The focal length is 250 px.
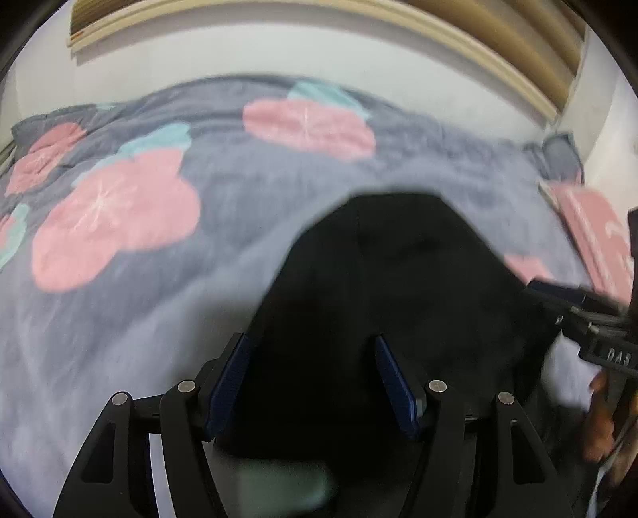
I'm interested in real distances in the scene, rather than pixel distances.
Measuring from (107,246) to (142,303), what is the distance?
0.244 ft

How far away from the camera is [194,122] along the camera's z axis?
29.4 centimetres

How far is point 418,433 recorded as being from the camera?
5.9 centimetres

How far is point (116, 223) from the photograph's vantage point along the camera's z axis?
176mm

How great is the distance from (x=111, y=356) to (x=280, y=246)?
164 millimetres

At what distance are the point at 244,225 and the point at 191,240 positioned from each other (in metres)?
0.049

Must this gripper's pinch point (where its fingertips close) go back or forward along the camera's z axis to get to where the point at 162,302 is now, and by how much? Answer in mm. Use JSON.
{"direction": "forward", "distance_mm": 26}

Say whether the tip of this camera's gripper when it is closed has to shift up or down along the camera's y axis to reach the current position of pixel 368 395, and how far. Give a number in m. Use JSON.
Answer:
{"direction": "down", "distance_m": 0.025}

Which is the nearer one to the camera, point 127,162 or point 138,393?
point 138,393

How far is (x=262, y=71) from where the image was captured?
0.375m

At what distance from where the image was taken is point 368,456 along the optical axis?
0.099 m

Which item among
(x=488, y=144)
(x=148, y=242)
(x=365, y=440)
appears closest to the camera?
(x=365, y=440)

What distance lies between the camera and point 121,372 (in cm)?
11.8

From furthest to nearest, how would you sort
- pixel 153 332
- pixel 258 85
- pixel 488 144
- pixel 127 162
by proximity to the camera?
pixel 488 144, pixel 258 85, pixel 127 162, pixel 153 332

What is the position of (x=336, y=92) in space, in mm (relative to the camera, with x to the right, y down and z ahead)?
(42, -363, 405)

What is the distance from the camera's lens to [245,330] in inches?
6.30

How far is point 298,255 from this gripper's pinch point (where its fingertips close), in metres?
0.048

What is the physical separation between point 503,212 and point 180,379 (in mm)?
482

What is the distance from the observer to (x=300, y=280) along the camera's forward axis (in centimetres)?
13.5

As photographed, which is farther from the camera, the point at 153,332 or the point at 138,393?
the point at 153,332

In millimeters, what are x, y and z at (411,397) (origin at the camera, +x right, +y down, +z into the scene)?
(31, 41, 68)

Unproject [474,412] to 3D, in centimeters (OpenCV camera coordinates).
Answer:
(5.3, 4.8, 6.0)

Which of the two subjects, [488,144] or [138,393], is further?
[488,144]

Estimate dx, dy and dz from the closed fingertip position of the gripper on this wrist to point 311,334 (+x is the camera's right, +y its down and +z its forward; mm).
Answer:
(-2, -3, -10)

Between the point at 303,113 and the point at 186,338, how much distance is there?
1.200 feet

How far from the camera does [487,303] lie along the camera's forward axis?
0.157 meters

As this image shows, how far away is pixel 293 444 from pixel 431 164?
0.412m
